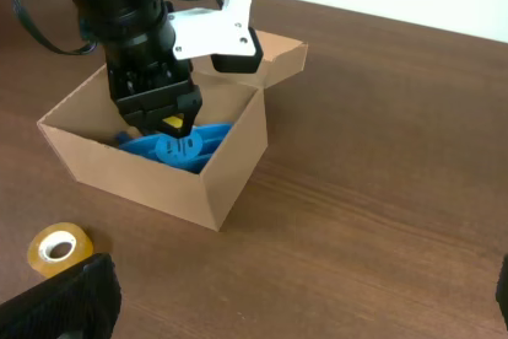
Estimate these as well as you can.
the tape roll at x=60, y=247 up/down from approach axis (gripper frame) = Down by 22 centimeters
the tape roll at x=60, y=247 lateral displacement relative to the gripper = Left by 27 centimeters
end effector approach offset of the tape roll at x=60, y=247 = 25 centimeters
